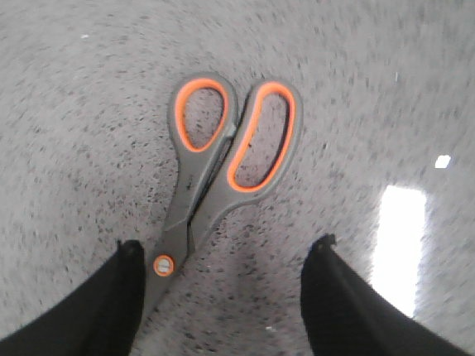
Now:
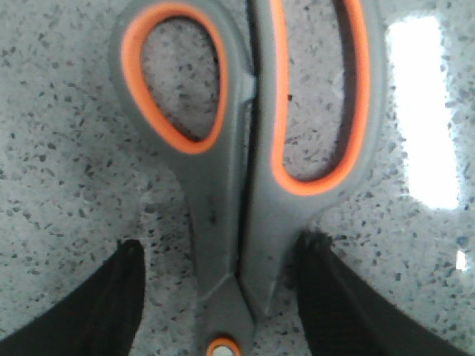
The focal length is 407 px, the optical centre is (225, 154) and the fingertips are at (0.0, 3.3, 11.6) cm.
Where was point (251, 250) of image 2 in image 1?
[200, 210]
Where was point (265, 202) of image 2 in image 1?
[217, 187]
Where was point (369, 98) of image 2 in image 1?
[284, 154]
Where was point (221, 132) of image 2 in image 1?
[209, 146]
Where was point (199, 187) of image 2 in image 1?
[187, 169]
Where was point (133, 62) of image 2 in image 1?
[181, 100]
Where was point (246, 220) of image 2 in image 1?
[204, 196]
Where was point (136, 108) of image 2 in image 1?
[174, 120]
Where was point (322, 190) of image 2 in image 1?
[247, 192]
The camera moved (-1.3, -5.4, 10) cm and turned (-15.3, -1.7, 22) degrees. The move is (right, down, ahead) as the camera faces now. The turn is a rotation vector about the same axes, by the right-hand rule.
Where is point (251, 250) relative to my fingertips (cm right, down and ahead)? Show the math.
Match in image 1: (200, 210)
Lens distortion: small
Corrected for the turn = (200, 210) rotated by (15.3, 1.7, -22) degrees = (214, 106)
Shift in y = 106 - 250 = -144 px
Pixels from centre = 106 - 154 = -48 px
Depth = (focal length × move down - pixels from centre × move ahead) / shift = (407 × (-5.4) - (-48) × 10) / (-144) = (-2197.8 - (-480)) / (-144) = -1717.8 / (-144) = 11.9 cm
Right of the camera = (x - centre x) × depth / focal length = (251 - 225) × 11.9 / 407 = 0.8 cm
Down from the camera = (y - centre y) × depth / focal length = (250 - 154) × 11.9 / 407 = 2.8 cm
Offset = (right, down, depth) - fingertips = (0.8, 2.8, 11.9) - (0.0, 3.3, 11.6) = (0.8, -0.5, 0.3) cm
Would the fingertips close on that exact spot? yes
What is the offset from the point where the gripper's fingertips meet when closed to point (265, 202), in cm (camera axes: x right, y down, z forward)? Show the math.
Match in image 1: (217, 187)
Lens distortion: small
Corrected for the turn = (217, 187) rotated by (15.3, 1.7, -22) degrees = (221, 78)
Shift in y = 78 - 202 = -124 px
Pixels from centre = 78 - 154 = -76 px
Depth = (focal length × move down - pixels from centre × move ahead) / shift = (407 × (-5.4) - (-76) × 10) / (-124) = (-2197.8 - (-760)) / (-124) = -1437.8 / (-124) = 11.6 cm
Right of the camera = (x - centre x) × depth / focal length = (265 - 225) × 11.6 / 407 = 1.1 cm
Down from the camera = (y - centre y) × depth / focal length = (202 - 154) × 11.6 / 407 = 1.4 cm
Offset = (right, down, depth) - fingertips = (1.1, 1.4, 11.6) - (0.0, 3.3, 11.6) = (1.1, -1.9, 0.0) cm
Would the fingertips close on that exact spot? no
